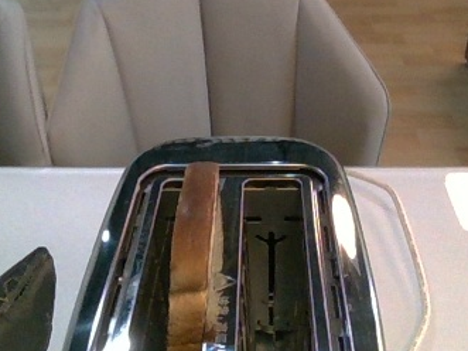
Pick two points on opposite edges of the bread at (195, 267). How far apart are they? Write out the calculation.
True size ≈ 2.0 cm
Endpoints: (169, 266), (210, 269)
Size in the image = √((210 − 169)² + (269 − 266)²) = 41 px
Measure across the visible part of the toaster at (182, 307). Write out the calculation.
True size ≈ 15.3 cm
Endpoints: (75, 307), (378, 307)
Size in the image = 378 − 75 = 303 px
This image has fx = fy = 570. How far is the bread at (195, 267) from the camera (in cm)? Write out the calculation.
Distance from the camera = focal length × true size / size in the image = 570 × 2.0 / 41 = 27.8 cm
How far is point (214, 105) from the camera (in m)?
0.901
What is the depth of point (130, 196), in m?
0.362
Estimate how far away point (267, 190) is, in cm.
36.7
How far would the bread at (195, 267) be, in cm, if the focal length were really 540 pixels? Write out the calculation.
Distance from the camera = focal length × true size / size in the image = 540 × 2.0 / 41 = 26.3 cm
